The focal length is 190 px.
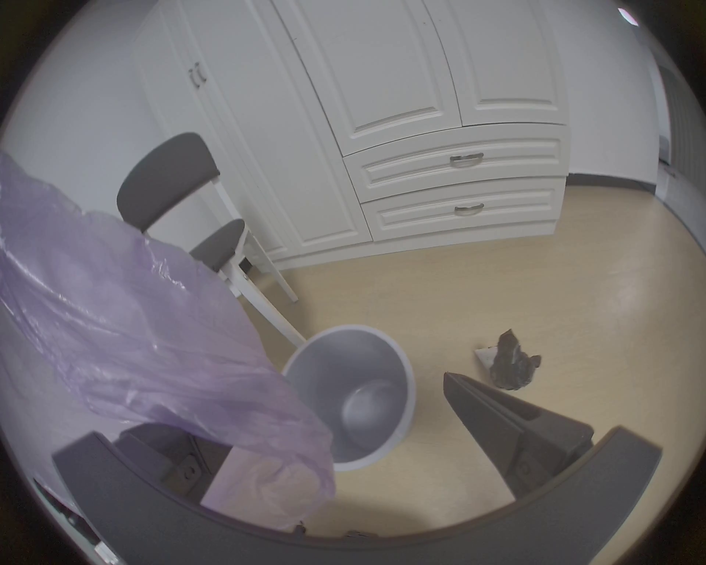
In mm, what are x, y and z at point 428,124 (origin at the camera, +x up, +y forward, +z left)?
(477, 446, -228)

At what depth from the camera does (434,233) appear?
73.1 centimetres

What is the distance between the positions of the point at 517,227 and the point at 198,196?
1.54 meters

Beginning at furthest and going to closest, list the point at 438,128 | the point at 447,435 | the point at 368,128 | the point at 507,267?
the point at 507,267 > the point at 368,128 > the point at 438,128 > the point at 447,435

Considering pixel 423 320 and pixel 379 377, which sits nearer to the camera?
pixel 379 377

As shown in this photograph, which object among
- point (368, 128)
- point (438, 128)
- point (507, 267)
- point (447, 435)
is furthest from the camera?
point (507, 267)

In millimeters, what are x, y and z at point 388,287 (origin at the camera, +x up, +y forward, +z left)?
(-15, 715, -134)

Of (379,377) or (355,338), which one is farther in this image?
(379,377)

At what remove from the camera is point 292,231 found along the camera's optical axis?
874 millimetres

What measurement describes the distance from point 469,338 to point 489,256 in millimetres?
363

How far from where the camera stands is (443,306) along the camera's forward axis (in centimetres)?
56.4

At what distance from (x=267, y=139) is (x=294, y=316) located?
2.328ft

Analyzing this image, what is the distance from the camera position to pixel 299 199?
0.74m

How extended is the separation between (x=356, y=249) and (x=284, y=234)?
0.36 metres

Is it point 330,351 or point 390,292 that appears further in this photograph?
point 390,292

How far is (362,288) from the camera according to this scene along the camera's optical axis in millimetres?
758

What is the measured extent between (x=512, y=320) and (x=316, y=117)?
860 mm

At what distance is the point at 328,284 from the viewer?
85.7 centimetres

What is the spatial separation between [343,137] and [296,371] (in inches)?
26.77

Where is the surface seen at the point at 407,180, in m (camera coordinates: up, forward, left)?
(0.351, 0.592, -0.186)

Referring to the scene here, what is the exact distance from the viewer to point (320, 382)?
382 millimetres

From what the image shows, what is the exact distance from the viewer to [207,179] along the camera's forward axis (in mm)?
471

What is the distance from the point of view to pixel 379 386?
1.463 feet
